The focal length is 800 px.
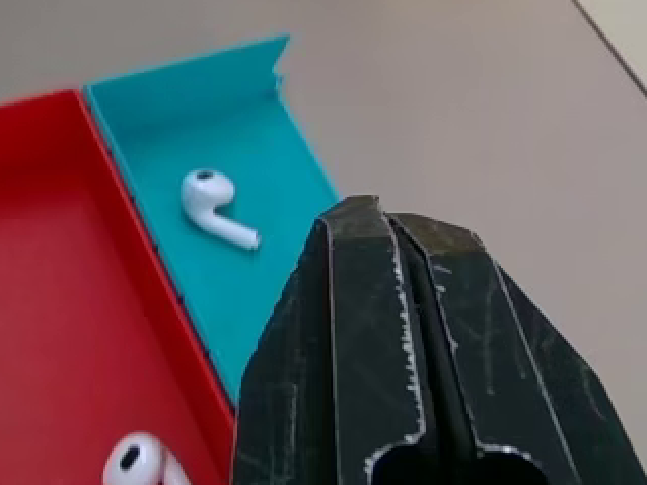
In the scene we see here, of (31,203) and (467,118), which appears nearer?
(31,203)

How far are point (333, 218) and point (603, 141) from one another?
0.870ft

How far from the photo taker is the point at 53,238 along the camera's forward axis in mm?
234

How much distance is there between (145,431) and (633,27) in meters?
0.28

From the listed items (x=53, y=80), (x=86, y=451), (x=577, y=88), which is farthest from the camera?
(x=577, y=88)

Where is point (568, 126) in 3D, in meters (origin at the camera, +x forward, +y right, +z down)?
(0.320, 0.099, -0.047)

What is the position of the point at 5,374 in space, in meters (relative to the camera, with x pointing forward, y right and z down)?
(0.214, -0.084, 0.035)

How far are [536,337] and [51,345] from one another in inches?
7.00

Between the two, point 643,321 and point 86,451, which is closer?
point 86,451

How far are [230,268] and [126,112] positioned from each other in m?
0.06

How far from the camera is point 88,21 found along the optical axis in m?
0.28

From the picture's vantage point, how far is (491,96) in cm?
31.6

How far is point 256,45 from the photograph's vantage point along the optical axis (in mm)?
255

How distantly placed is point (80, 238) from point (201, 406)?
63 millimetres

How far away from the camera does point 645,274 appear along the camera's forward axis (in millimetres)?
294

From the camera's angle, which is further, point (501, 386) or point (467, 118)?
point (467, 118)

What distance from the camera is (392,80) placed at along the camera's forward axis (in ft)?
1.00

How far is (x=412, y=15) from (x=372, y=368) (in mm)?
283

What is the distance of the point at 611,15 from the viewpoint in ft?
1.18

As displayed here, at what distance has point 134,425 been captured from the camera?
21.6 cm

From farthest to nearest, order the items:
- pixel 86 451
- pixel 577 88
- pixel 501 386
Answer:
pixel 577 88, pixel 86 451, pixel 501 386

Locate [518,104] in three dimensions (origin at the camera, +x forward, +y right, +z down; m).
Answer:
(0.318, 0.078, -0.056)

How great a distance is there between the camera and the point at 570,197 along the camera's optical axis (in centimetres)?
30.2
